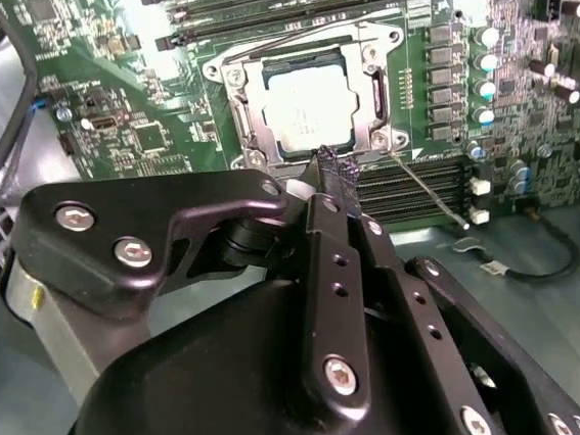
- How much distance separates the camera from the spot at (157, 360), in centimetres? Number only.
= 6.0
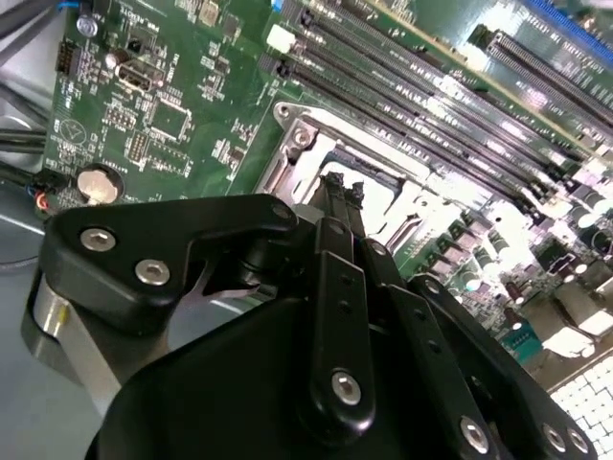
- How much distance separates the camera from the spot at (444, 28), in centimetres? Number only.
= 15.2
